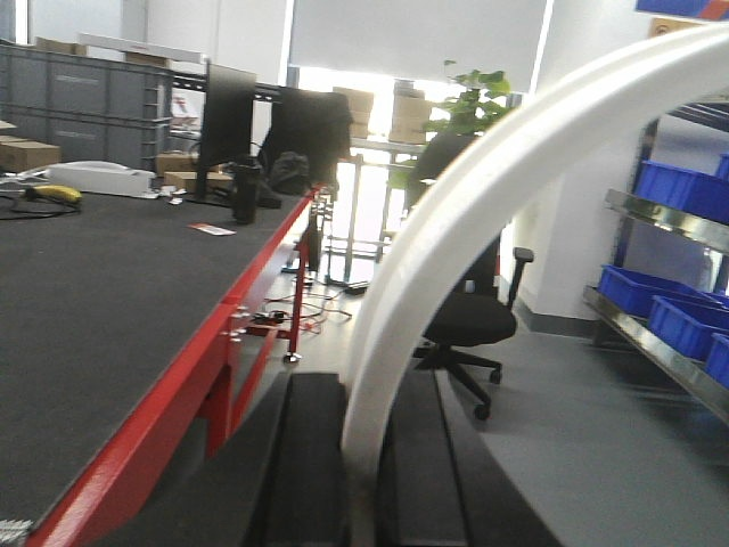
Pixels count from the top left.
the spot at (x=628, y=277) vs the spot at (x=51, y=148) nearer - the spot at (x=51, y=148)
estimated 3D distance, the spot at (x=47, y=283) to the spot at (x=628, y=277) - 2.65 m
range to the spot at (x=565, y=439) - 2.18 m
